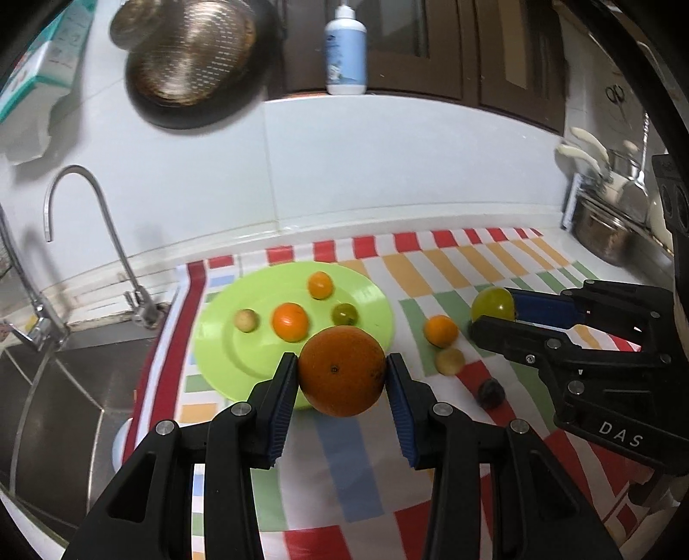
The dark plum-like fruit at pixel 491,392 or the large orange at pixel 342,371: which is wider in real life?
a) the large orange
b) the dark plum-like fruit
a)
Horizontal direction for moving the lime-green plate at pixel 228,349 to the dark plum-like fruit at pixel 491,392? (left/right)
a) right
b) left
a)
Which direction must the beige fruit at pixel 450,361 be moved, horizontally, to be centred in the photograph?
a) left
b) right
a)
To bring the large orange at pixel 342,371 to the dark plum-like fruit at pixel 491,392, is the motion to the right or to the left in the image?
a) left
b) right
b)
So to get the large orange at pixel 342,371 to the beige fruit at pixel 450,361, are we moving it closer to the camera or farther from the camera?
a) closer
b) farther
b)
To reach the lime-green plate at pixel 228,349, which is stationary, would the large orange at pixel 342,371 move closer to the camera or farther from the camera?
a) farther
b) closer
a)
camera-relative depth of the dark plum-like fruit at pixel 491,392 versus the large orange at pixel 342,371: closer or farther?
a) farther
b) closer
a)
